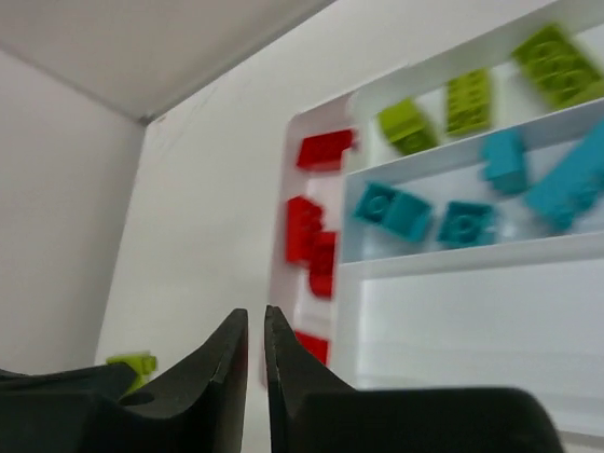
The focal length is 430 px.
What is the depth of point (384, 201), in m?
0.312
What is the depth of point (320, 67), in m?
0.481
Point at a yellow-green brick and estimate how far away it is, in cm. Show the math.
Location: (405, 124)
Opposite edges: (386, 138), (427, 119)
Apparent size = √((427 − 386)² + (138 − 119)²) = 45 px
Real size ≈ 3.3 cm
Distance = focal length × real size / apparent size = 430 × 3.3 / 45 = 31.5 cm
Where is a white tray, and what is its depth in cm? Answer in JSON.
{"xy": [512, 313], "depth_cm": 27.0}
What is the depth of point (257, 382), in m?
0.421
